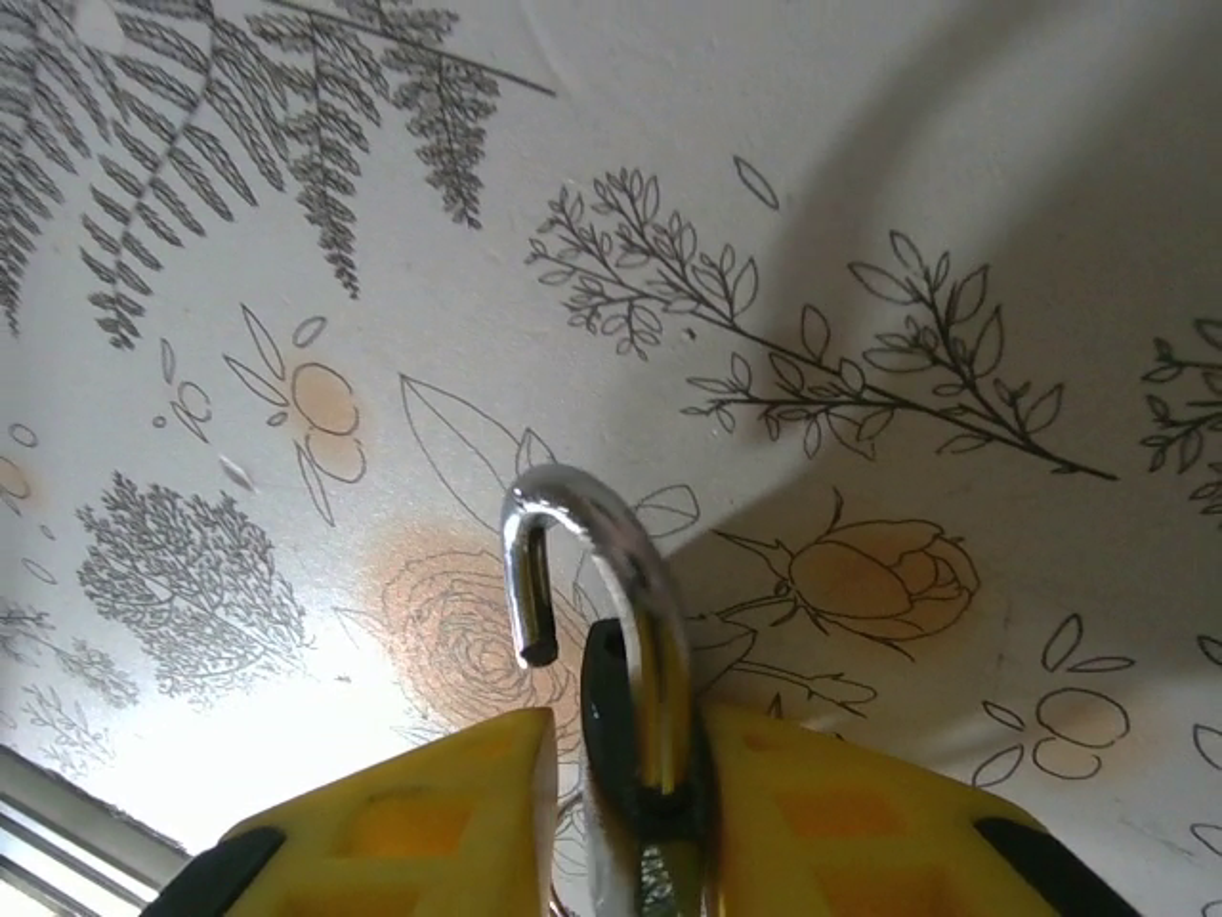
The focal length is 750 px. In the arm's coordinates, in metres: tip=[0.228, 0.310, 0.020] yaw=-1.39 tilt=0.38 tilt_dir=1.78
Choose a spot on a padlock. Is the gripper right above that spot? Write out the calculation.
Padlock: pixel (615, 723)
Going straight down, the gripper lands at: (626, 742)
Error right in the image ≈ 0.001 m
Error up in the image ≈ 0.010 m
Image right, in the arm's axes = (cos(yaw), sin(yaw)) = (cos(-1.39), sin(-1.39)) = (0.180, -0.984)
Image up, in the arm's axes = (-sin(yaw), cos(yaw)) = (0.984, 0.180)
Move = error right × image right + error up × image up = 0.001 × (0.180, -0.984) + 0.010 × (0.984, 0.180) = (0.010, 0.001) m
Goal = tip + move = (0.228, 0.310) + (0.010, 0.001) = (0.238, 0.311) m
Distance to move = √(0.010² + 0.001²) = 0.010 m
Lined up (within 0.02 m)? 0.010 < 0.02, so yes
